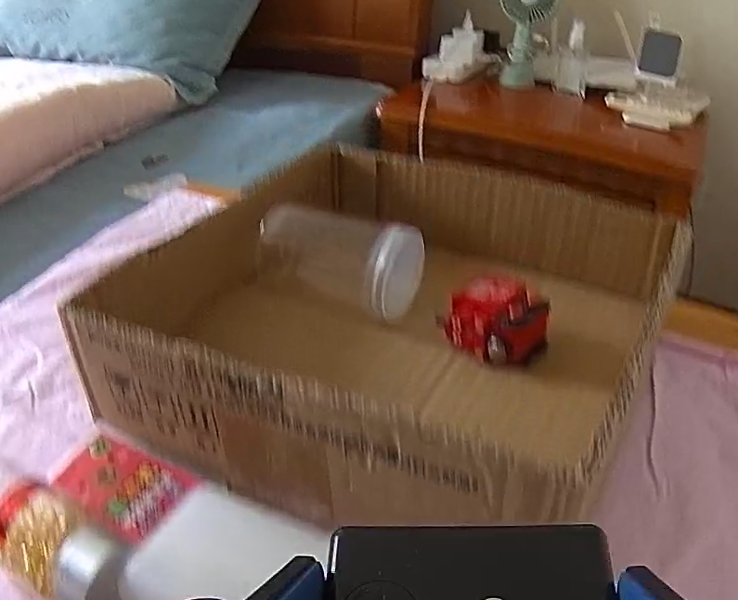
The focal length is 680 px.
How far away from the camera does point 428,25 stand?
1175mm

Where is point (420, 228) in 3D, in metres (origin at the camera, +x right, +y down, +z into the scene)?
(0.034, -0.050, 0.478)

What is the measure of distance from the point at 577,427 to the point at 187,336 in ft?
0.718

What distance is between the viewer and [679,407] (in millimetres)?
353

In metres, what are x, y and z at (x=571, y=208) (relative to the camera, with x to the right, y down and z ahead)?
(0.125, -0.060, 0.420)

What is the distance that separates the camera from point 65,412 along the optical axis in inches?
14.13

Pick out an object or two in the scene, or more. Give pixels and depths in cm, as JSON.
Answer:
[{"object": "cardboard box", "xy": [348, 410], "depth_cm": 24.0}]

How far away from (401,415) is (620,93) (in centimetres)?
99.6

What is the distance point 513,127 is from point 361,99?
27.0 centimetres

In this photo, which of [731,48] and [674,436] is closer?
[674,436]

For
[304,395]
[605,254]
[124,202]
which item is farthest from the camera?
[124,202]

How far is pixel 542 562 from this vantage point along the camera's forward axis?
0.121 meters

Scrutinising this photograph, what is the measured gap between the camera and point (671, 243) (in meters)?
0.393

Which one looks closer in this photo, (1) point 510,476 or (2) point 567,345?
(1) point 510,476

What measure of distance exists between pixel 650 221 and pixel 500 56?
0.849 m

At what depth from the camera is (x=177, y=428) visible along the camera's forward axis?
30.0cm

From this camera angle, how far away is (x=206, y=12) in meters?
1.066

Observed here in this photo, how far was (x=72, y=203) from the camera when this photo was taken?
2.597 feet
